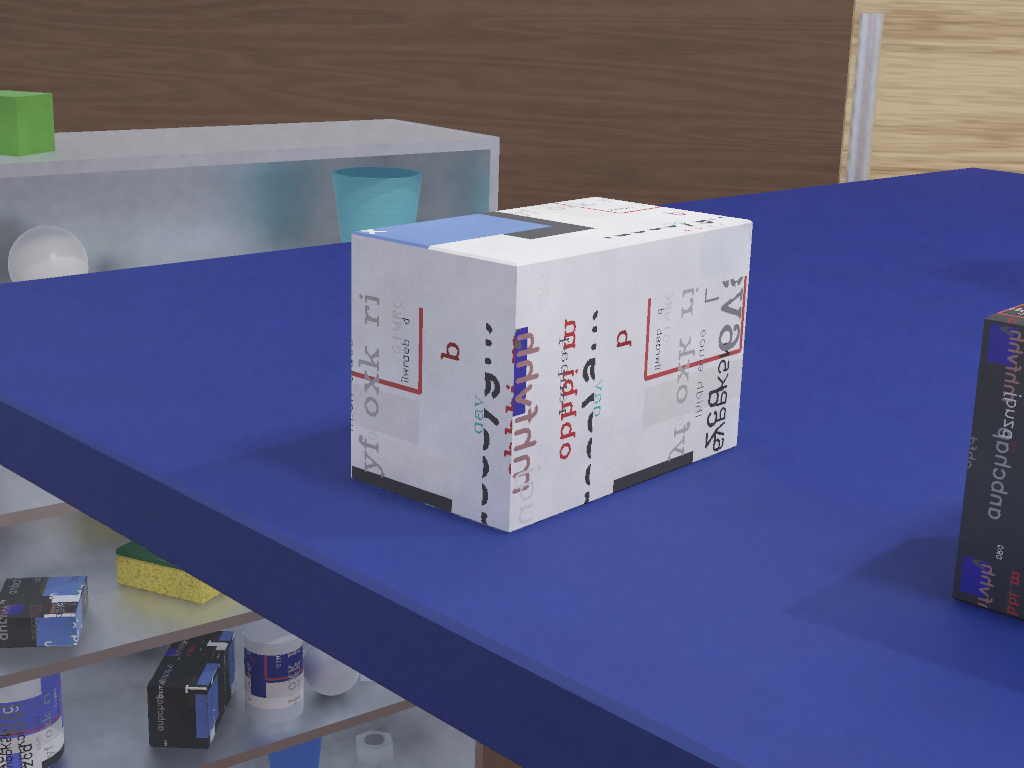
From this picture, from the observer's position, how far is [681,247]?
1.548ft

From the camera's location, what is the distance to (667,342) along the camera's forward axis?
1.563 feet

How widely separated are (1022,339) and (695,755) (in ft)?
0.448

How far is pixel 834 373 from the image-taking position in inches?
24.59

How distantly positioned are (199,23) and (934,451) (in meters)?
2.594

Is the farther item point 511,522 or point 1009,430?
point 511,522

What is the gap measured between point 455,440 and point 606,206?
12.1cm

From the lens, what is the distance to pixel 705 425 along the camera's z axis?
503 millimetres

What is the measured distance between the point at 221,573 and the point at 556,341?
4.93 inches

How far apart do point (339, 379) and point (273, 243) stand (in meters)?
0.926

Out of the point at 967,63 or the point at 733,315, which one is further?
the point at 967,63

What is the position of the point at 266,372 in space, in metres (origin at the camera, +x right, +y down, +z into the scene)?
(-0.098, -0.005, 0.599)

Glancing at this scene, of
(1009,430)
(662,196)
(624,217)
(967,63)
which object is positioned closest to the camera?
(1009,430)

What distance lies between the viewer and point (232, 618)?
1.347 metres

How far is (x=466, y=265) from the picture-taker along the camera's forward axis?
0.426 metres

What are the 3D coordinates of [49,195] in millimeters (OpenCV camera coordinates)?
(-415, -169, 1341)

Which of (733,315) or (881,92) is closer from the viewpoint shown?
(733,315)

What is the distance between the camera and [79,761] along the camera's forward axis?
1.363 meters

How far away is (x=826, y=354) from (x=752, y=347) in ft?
0.106

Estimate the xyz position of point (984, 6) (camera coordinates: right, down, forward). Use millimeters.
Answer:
(545, -435, 1723)

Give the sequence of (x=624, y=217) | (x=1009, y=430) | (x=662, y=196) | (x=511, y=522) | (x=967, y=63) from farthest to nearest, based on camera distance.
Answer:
(x=662, y=196), (x=967, y=63), (x=624, y=217), (x=511, y=522), (x=1009, y=430)

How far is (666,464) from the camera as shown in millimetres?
490

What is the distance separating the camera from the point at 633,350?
463 mm
